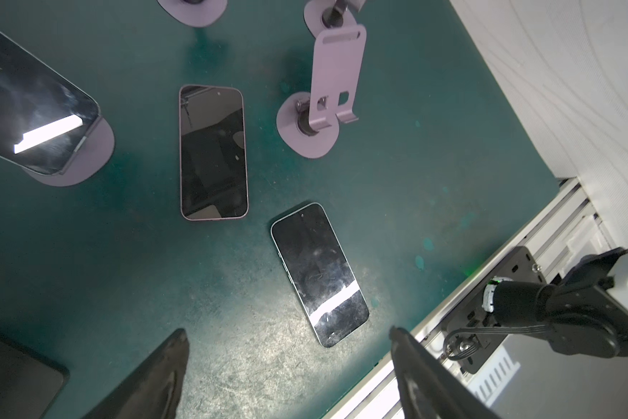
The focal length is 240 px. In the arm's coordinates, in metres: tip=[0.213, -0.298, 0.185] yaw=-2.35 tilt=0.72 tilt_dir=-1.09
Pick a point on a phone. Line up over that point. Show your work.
Phone: at (310, 252)
Going straight down, the gripper lands at: (243, 293)
Gap right in the image ≈ 0.075 m
Gap up in the image ≈ 0.041 m
Image right, in the arm's axes = (cos(yaw), sin(yaw)) = (cos(-2.35), sin(-2.35)) = (-0.703, -0.711)
Image up, in the arm's axes = (-sin(yaw), cos(yaw)) = (0.711, -0.703)
Move = gap right * image right + gap up * image up = 0.075 * (-0.703, -0.711) + 0.041 * (0.711, -0.703) = (-0.024, -0.082) m
New position = tip + move = (0.213, -0.298) + (-0.024, -0.082) = (0.189, -0.380) m
Distance to move = sqrt((-0.024)^2 + (-0.082)^2) = 0.085 m
Already lined up (within 0.02 m)? 0.085 >= 0.02, so no
